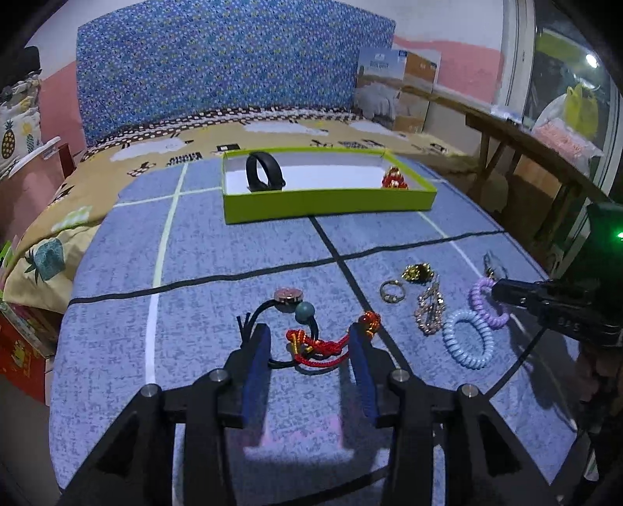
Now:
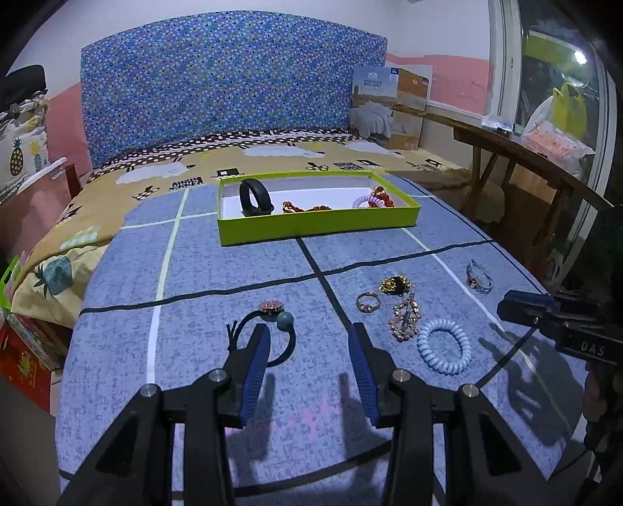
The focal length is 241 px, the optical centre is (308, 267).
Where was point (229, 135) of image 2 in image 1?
[228, 111]
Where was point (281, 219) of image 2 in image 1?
[293, 196]
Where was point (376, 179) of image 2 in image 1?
[389, 159]
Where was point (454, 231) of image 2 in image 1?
[469, 219]
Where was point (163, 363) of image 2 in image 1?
[164, 364]
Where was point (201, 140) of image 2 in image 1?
[200, 116]
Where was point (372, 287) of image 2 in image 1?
[395, 275]
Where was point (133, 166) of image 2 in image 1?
[129, 143]
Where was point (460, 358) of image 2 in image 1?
[483, 354]
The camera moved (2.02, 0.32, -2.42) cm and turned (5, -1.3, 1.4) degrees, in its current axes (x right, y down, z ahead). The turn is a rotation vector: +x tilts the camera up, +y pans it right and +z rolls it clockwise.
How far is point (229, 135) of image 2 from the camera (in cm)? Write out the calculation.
Same point in image 1: (228, 111)
Lens distortion: too large to triangulate
Estimated depth ≈ 116.3 cm
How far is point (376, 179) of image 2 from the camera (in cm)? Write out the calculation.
Same point in image 1: (389, 159)
Lens distortion: too large to triangulate
Estimated depth ≈ 41.5 cm
